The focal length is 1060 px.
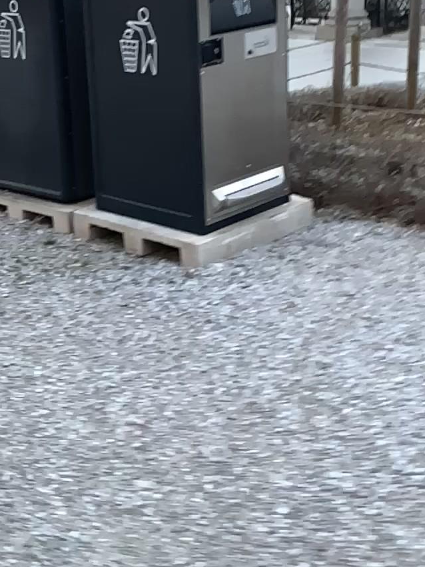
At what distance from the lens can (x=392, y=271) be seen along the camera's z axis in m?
4.34

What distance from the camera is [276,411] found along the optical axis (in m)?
3.28

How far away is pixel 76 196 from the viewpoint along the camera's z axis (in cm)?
497

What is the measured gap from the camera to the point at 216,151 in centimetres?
444

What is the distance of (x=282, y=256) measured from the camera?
4532 millimetres

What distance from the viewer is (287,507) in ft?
9.17

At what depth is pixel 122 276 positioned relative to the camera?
4.40 m

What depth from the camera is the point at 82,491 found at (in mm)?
2891

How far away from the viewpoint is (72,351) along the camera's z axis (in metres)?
3.73
